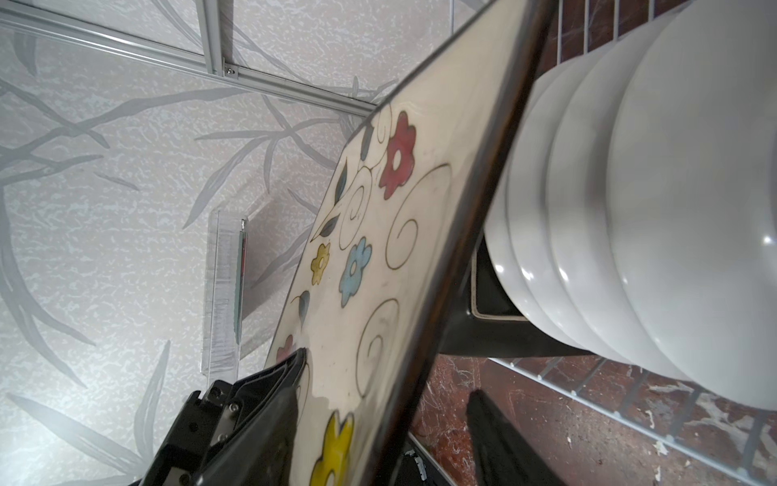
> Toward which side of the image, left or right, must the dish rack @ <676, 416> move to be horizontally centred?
left
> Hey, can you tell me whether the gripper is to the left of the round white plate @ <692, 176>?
Yes.
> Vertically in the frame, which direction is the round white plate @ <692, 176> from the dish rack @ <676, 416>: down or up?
up
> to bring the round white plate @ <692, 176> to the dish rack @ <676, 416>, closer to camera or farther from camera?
farther
